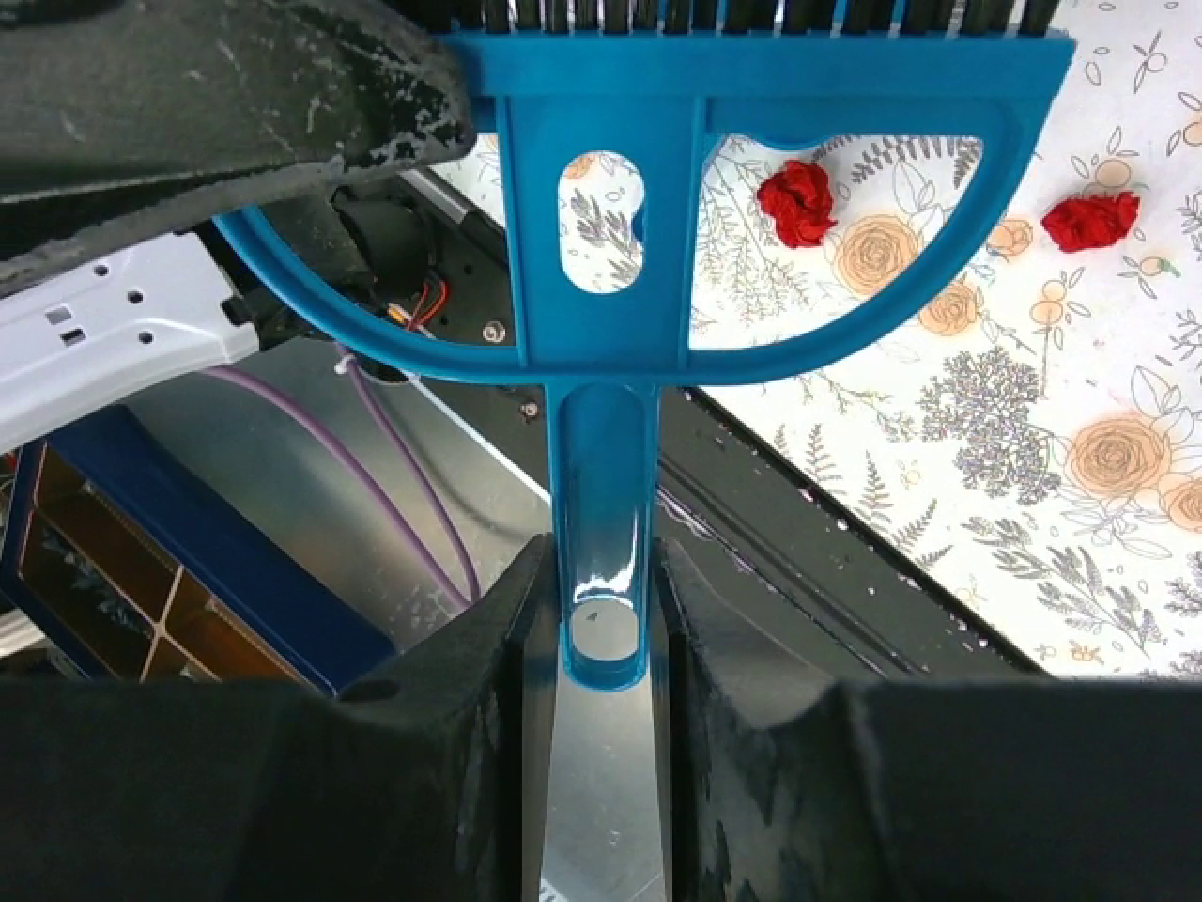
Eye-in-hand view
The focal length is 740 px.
Query: Please compute the straight-line distance between the thin blue brush near (631,89) and the handle near (603,427). Answer in m.
Result: 0.051
Query: How wide is the handle near (603,427), for grasping purposes? Answer in m.
Result: 0.017
Query: Can you see whether the handle near (603,427) or the thin blue brush is farther from the camera?
Result: handle
